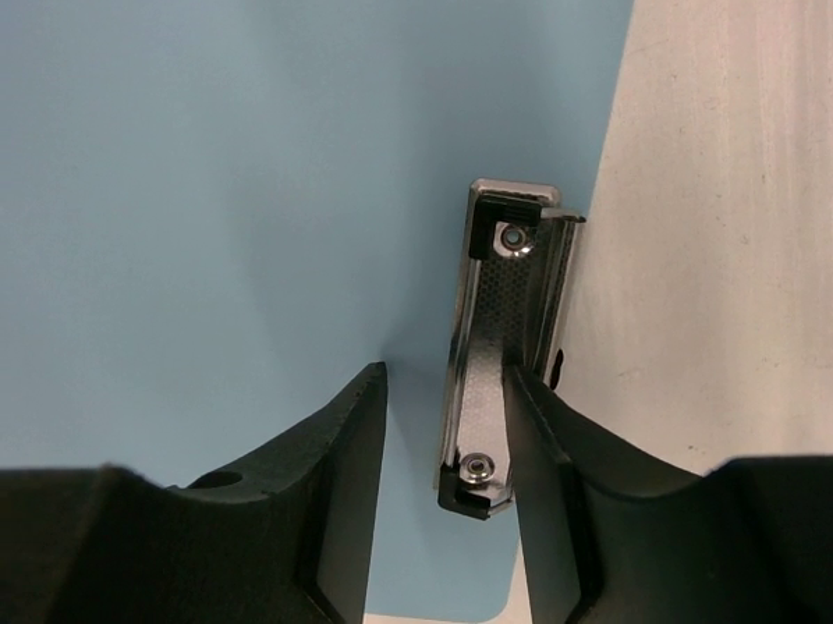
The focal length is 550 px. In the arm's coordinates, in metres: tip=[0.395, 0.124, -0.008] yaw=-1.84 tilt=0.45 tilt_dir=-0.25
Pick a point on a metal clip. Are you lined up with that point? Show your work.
Metal clip: pixel (510, 339)
Spot straight below the gripper: (445, 379)
Gap right in the picture ≈ 0.016 m
Gap up in the picture ≈ 0.016 m
Picture right, in the arm's axes = (cos(yaw), sin(yaw)) = (cos(-1.84), sin(-1.84)) = (-0.266, -0.964)
Picture up, in the arm's axes = (-sin(yaw), cos(yaw)) = (0.964, -0.266)
Move = gap right × picture right + gap up × picture up = 0.016 × (-0.266, -0.964) + 0.016 × (0.964, -0.266) = (0.011, -0.020) m
Target = tip + move = (0.395, 0.124) + (0.011, -0.020) = (0.406, 0.104) m
Distance to move = √(0.011² + (-0.020)²) = 0.023 m
Lined up (within 0.02 m)? 0.023 ≥ 0.02, so no
